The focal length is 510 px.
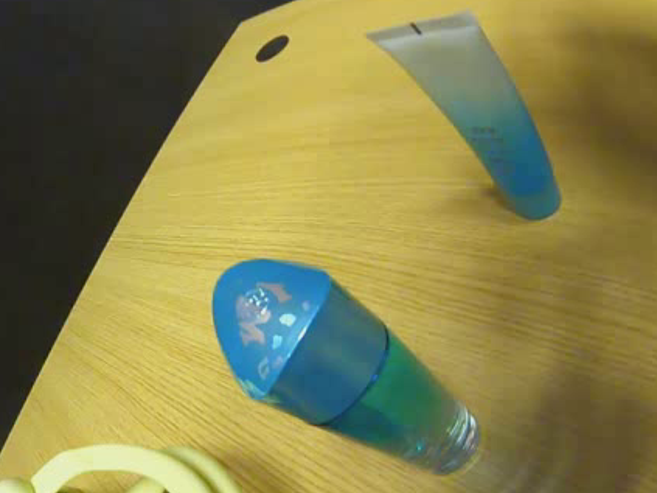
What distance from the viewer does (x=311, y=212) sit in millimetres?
432

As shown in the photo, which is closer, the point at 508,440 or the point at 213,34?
the point at 508,440

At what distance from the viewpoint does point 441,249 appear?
13.30 inches

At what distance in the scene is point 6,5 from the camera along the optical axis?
1.398 feet

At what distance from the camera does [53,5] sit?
47.6cm

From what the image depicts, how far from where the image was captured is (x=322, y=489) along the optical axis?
0.276 metres

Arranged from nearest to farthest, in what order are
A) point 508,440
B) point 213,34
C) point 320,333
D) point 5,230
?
point 320,333
point 508,440
point 5,230
point 213,34

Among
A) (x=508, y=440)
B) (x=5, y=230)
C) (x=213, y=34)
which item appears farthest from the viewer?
(x=213, y=34)

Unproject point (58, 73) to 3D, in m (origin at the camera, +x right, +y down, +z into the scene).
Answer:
(-0.277, -0.246, 0.490)

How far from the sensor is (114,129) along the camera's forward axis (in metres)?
0.565

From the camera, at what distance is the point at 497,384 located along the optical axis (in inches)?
10.44

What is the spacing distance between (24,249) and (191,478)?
426mm

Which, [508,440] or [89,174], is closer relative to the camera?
[508,440]

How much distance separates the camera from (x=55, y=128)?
0.497 meters

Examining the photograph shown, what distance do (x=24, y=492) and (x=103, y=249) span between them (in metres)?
0.426

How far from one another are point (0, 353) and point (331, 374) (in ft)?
1.661

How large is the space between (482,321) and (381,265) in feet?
0.304

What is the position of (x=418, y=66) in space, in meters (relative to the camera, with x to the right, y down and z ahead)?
(0.048, -0.092, 0.212)

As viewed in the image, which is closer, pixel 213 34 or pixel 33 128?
pixel 33 128

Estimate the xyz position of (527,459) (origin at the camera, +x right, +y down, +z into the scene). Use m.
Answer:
(0.117, 0.111, 0.232)

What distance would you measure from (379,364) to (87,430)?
401mm

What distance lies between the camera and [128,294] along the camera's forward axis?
20.20 inches

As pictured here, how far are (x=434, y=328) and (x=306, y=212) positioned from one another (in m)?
0.177
